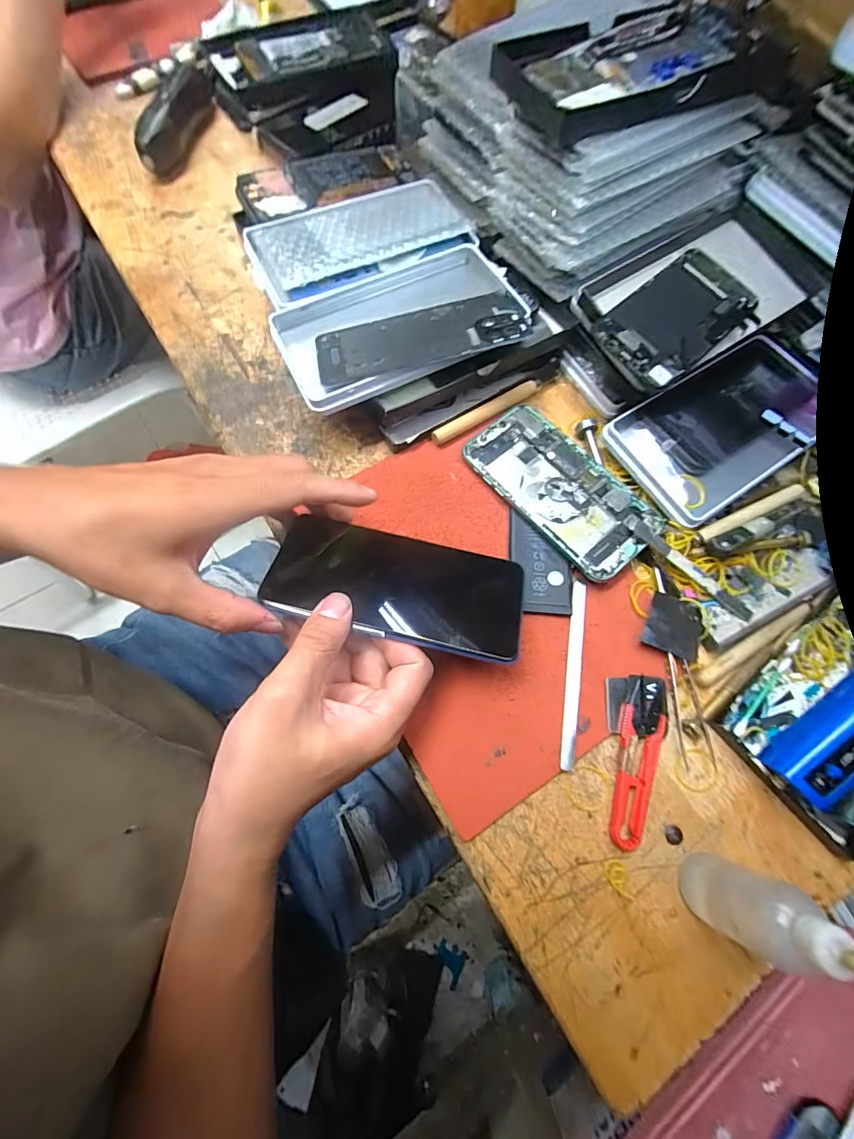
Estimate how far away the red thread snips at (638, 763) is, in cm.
27.5
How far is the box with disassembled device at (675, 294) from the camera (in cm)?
34.4
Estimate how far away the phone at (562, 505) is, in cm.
32.8
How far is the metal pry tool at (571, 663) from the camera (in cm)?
29.3
